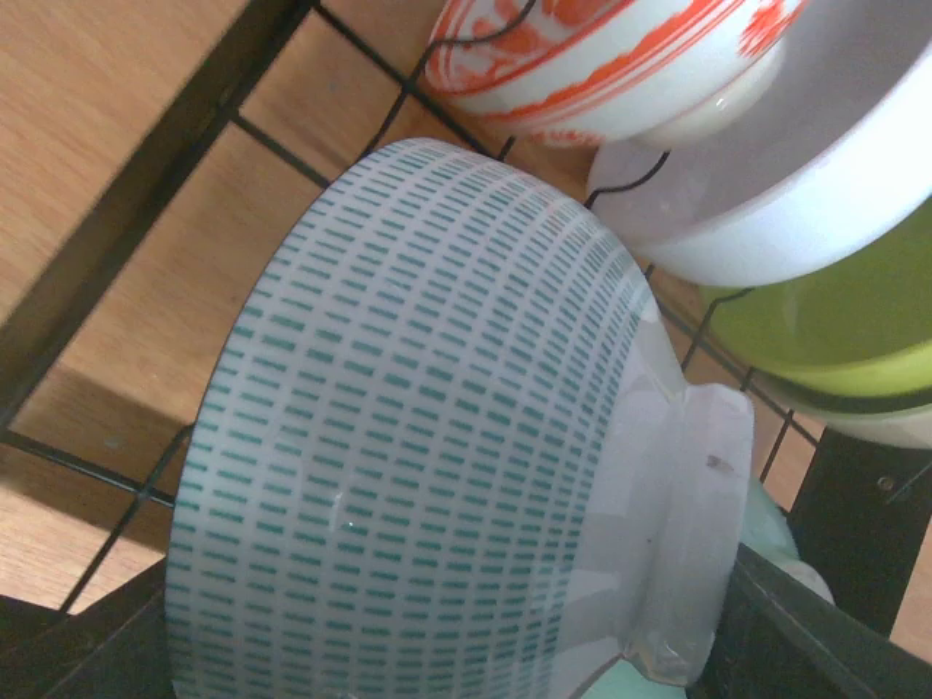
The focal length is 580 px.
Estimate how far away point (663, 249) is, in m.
0.156
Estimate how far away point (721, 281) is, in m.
0.165
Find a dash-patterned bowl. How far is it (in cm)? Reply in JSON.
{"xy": [423, 437], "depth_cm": 6.2}
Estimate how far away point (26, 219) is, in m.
0.143
